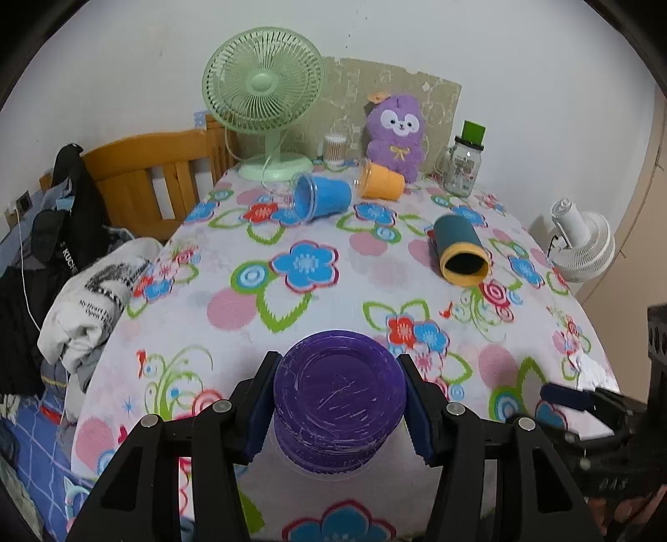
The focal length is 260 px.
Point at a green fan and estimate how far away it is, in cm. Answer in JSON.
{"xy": [265, 76], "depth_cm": 29.6}
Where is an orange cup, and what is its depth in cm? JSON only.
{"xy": [378, 181], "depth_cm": 41.7}
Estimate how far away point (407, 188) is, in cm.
52.2
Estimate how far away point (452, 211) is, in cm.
46.9
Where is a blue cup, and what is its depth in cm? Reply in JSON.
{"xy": [318, 196], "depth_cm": 34.2}
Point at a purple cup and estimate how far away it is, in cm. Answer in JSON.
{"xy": [339, 386], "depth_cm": 9.6}
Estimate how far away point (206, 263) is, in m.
0.300
